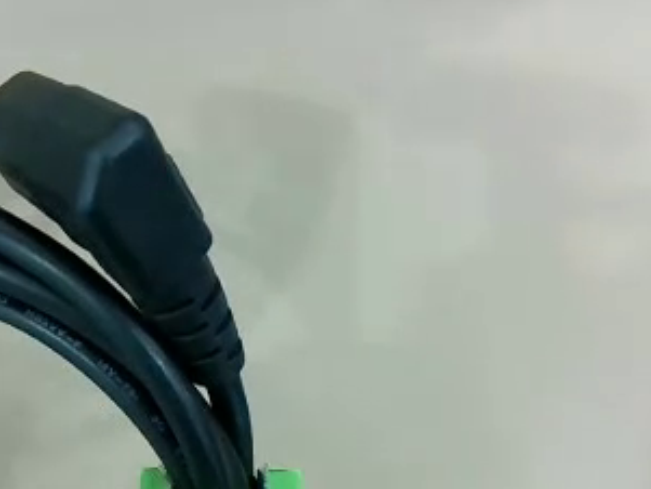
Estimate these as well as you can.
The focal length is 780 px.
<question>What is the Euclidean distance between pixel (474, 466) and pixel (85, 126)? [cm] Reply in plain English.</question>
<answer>That's roughly 21 cm.</answer>
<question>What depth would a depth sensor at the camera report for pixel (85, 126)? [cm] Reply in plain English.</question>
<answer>Estimated at 10 cm.</answer>
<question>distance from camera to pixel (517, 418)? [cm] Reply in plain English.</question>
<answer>Around 26 cm.</answer>
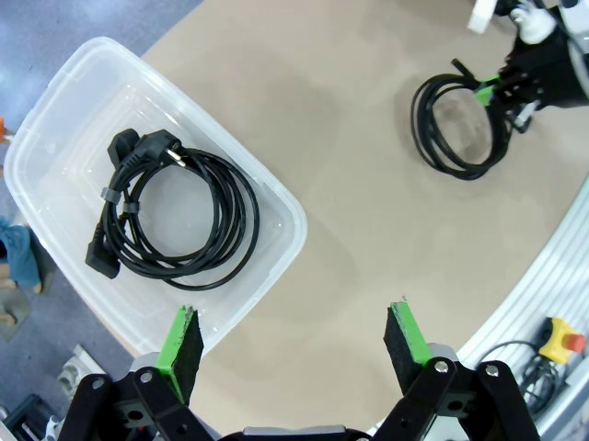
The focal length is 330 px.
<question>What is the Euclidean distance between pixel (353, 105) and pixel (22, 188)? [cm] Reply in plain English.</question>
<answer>That's roughly 41 cm.</answer>
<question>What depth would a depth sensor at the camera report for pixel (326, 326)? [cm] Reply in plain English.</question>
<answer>Estimated at 40 cm.</answer>
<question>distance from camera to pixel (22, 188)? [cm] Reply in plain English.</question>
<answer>Around 29 cm.</answer>
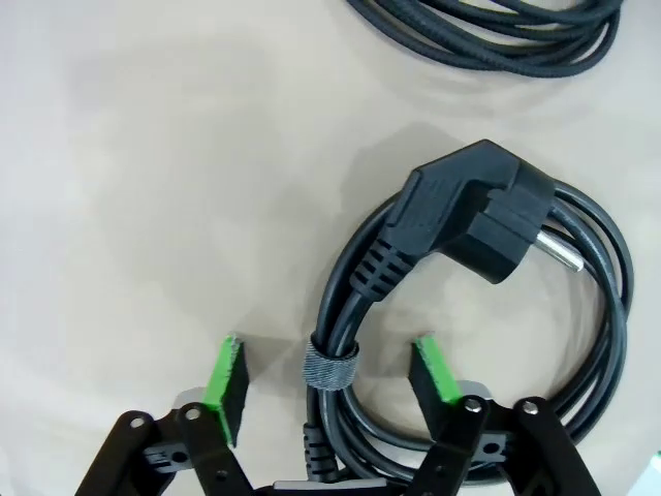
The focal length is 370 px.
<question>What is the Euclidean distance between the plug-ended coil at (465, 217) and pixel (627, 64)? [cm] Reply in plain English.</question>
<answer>That's roughly 12 cm.</answer>
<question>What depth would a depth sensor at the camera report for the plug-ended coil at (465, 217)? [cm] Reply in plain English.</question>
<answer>Estimated at 10 cm.</answer>
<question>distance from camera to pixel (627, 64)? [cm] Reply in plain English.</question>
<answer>Around 11 cm.</answer>
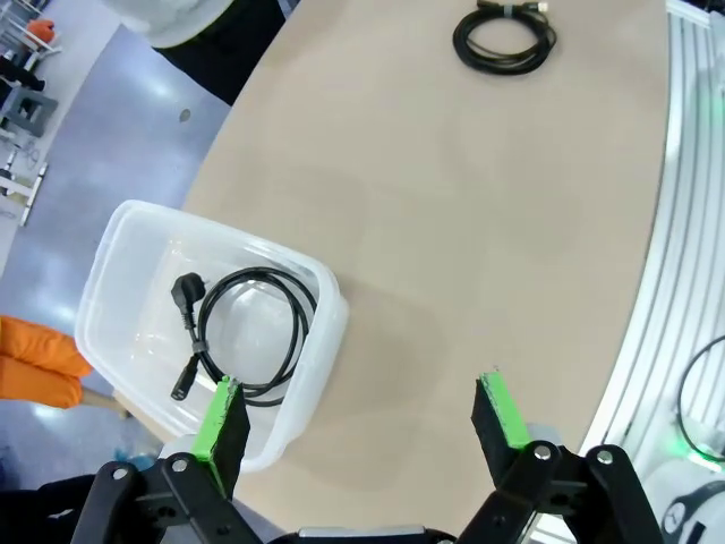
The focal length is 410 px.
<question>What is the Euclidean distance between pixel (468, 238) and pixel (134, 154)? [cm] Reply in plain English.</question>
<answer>That's roughly 218 cm.</answer>
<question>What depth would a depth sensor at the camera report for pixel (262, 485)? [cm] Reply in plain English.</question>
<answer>Estimated at 44 cm.</answer>
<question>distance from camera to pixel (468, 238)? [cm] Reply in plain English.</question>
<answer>Around 43 cm.</answer>
